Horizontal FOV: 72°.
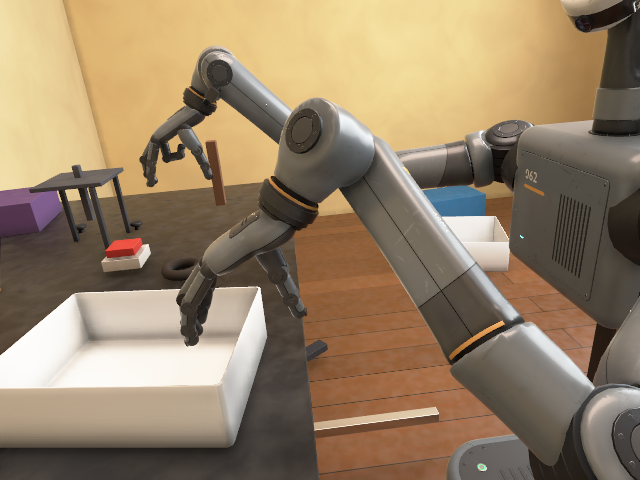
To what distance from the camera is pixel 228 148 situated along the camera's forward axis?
10.782ft

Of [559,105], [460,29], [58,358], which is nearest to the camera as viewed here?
[58,358]

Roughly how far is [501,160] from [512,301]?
5.008ft

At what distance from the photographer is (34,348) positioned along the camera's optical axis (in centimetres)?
60.2

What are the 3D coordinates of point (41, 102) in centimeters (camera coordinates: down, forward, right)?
(-76.9, 246.6, -155.8)

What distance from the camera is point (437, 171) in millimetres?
851

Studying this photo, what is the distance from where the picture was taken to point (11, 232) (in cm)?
126.3

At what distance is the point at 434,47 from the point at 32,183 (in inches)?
106.35

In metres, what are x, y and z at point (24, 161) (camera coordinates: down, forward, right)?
(-0.400, 2.247, -1.507)

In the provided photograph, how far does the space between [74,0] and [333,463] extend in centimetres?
314.4

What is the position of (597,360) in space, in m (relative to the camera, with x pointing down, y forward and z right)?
(0.244, 0.894, 0.563)

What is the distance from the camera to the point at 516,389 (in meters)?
0.324

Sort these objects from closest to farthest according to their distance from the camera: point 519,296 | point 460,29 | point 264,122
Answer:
point 264,122
point 519,296
point 460,29

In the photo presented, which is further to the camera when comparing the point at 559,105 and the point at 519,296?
the point at 559,105

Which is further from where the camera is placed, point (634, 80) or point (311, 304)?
point (311, 304)

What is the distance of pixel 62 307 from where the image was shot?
66.2cm

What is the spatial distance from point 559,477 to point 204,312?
378 millimetres

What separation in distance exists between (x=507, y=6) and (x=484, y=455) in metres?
3.114

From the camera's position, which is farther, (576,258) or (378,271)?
(378,271)

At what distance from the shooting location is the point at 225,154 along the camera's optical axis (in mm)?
3301

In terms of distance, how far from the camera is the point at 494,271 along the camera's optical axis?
2.447 m

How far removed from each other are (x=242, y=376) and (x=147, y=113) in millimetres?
3031

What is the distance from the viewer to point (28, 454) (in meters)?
0.514
